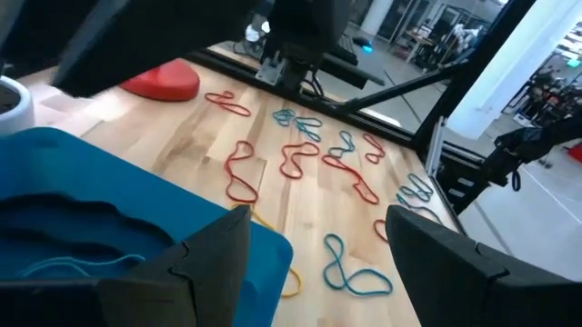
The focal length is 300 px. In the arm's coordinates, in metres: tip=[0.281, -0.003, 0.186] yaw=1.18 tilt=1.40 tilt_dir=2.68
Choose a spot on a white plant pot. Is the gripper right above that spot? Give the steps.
White plant pot: pixel (16, 119)
Spot straight below the gripper: below the image
Offset right in the image ≈ -0.214 m
Offset up in the image ≈ 0.141 m
Image right, in the arm's axes = (cos(yaw), sin(yaw)) = (cos(1.18), sin(1.18)) = (0.381, 0.925)
Image up, in the arm's axes = (-sin(yaw), cos(yaw)) = (-0.925, 0.381)
Move = offset right × image right + offset up × image up = -0.214 × (0.381, 0.925) + 0.141 × (-0.925, 0.381) = (-0.212, -0.144) m
New position = tip + move = (0.281, -0.003) + (-0.212, -0.144) = (0.069, -0.147) m
Distance to move = √((-0.212)² + (-0.144)²) = 0.256 m
Lined up (within 0.02 m)? 0.256 ≥ 0.02, so no
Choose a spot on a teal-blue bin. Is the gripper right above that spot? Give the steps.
Teal-blue bin: pixel (51, 163)
Spot straight below the gripper: below the image
Offset right in the image ≈ -0.195 m
Offset up in the image ≈ 0.151 m
Image right, in the arm's axes = (cos(yaw), sin(yaw)) = (cos(1.18), sin(1.18)) = (0.381, 0.925)
Image up, in the arm's axes = (-sin(yaw), cos(yaw)) = (-0.925, 0.381)
Move = offset right × image right + offset up × image up = -0.195 × (0.381, 0.925) + 0.151 × (-0.925, 0.381) = (-0.214, -0.123) m
New position = tip + move = (0.281, -0.003) + (-0.214, -0.123) = (0.067, -0.126) m
Distance to move = √((-0.214)² + (-0.123)²) = 0.247 m
Lined up (within 0.02 m)? 0.247 ≥ 0.02, so no
